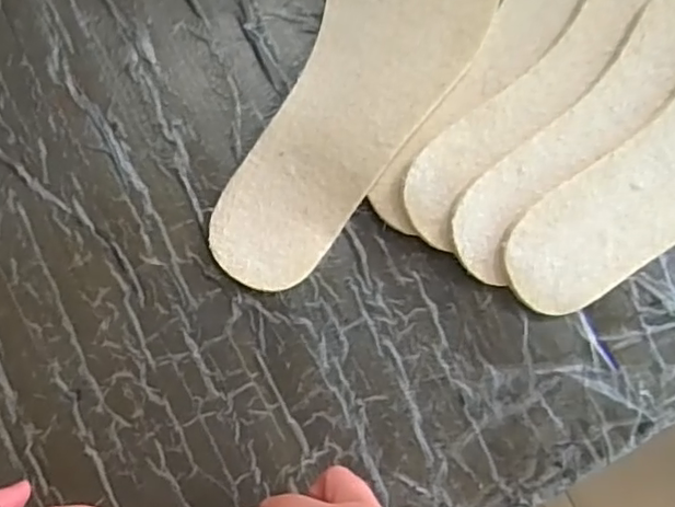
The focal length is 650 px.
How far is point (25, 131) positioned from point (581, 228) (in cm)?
31.5

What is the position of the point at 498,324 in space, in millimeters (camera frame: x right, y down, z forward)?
(90, 40, 378)

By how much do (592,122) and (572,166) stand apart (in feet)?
0.10

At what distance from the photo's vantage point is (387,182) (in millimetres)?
364

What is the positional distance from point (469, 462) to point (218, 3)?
295mm

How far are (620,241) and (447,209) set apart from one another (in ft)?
0.34

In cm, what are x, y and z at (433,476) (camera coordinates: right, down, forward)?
(5.1, 12.1, 36.6)

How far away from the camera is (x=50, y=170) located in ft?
1.13

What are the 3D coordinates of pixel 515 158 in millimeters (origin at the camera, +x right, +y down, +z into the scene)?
(98, -54, 369)

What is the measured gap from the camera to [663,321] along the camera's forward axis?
1.292 ft

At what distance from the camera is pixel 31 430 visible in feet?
1.09

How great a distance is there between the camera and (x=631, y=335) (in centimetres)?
39.1

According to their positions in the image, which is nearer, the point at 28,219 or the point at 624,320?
the point at 28,219

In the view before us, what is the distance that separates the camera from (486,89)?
1.240ft

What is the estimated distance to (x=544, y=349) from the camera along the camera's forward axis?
1.249 ft

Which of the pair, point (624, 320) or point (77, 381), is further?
point (624, 320)

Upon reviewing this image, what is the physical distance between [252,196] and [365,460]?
15.7 centimetres

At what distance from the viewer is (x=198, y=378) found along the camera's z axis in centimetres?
35.0

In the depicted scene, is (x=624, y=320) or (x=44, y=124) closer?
(x=44, y=124)

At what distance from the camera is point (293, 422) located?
0.36 m

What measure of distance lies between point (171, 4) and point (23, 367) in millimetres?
218
